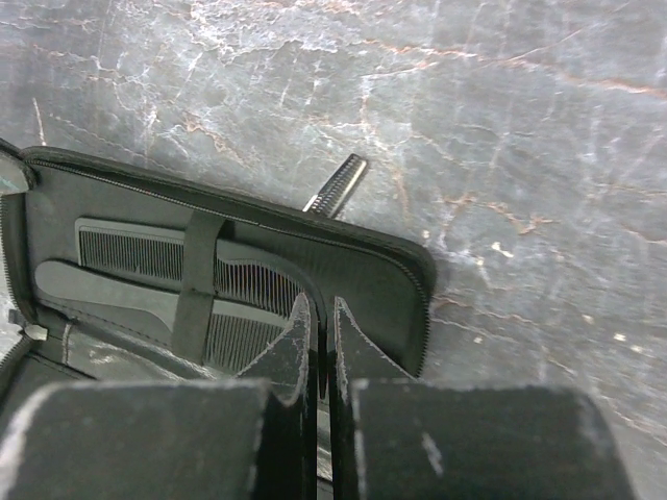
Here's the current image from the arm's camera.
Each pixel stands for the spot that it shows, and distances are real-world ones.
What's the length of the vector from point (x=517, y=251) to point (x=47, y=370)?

26.7 cm.

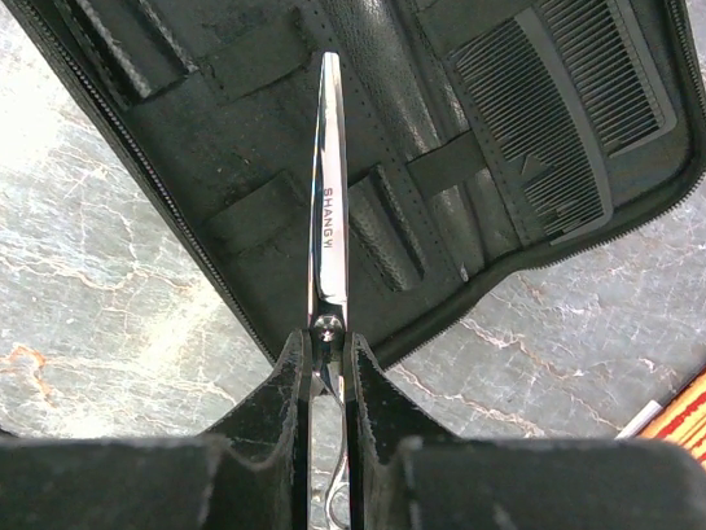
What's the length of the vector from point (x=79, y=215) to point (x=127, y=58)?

6.6 cm.

